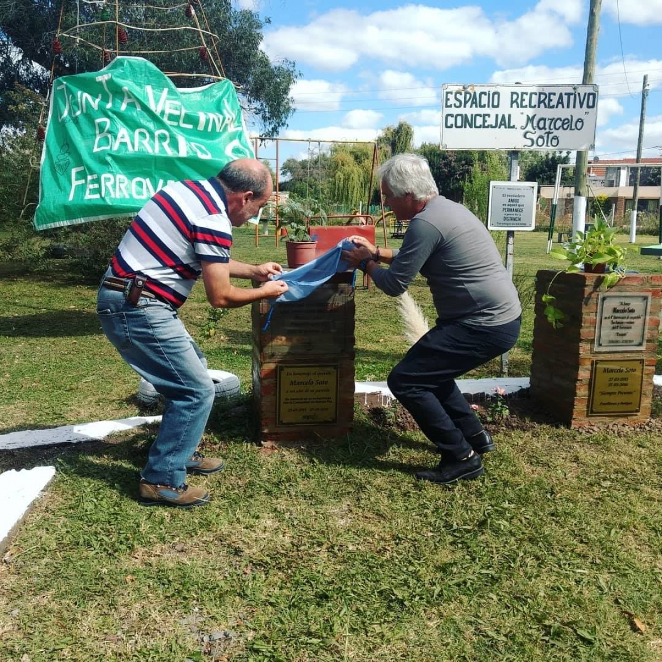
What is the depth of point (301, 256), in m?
4.602
